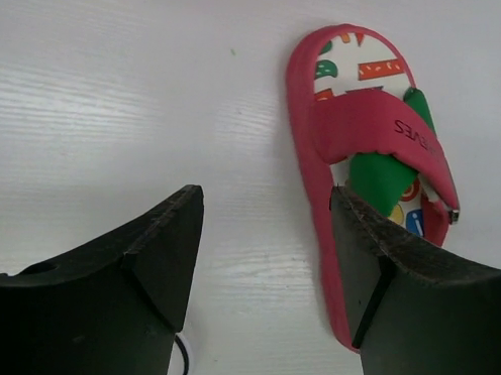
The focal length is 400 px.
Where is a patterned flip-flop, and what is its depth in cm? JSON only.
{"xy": [358, 108], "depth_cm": 24.8}
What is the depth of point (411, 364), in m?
0.068
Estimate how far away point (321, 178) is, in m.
0.286
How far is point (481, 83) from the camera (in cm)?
37.3
